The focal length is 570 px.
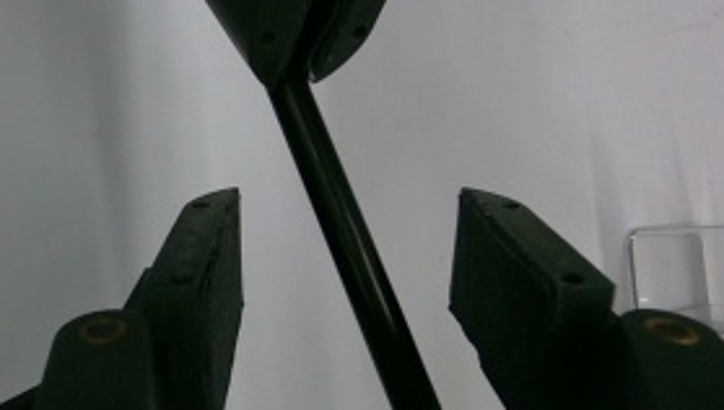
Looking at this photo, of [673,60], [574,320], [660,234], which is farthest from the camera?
[673,60]

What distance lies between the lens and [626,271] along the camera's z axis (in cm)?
27.9

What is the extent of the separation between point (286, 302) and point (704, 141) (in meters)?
0.253

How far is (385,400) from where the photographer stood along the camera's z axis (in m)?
0.205

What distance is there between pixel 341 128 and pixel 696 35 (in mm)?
231

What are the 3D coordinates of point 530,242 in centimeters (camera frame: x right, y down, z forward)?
(2.3, 0.5, 8.1)

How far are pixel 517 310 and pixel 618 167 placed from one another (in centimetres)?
22.7

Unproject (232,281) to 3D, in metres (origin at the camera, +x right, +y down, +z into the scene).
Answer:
(-0.021, 0.012, 0.090)

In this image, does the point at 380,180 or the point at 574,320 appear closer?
the point at 574,320

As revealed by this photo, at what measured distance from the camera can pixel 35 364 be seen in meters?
0.147

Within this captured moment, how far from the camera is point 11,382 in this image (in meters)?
0.144

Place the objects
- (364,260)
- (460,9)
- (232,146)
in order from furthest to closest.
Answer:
(460,9) > (232,146) > (364,260)

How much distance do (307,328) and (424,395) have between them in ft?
0.350

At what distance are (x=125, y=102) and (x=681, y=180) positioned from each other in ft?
0.897

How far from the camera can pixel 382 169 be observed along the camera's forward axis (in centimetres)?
21.2

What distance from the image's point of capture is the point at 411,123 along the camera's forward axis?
22.1cm

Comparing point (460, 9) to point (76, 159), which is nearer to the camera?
point (76, 159)

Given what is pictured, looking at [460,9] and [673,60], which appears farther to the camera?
[673,60]

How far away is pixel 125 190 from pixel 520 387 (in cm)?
12.8

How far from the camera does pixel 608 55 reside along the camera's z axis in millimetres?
284

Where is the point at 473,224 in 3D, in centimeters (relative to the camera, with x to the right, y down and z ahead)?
(1.7, 0.3, 9.2)

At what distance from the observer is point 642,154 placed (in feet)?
0.956

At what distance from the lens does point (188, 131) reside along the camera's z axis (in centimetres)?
17.5
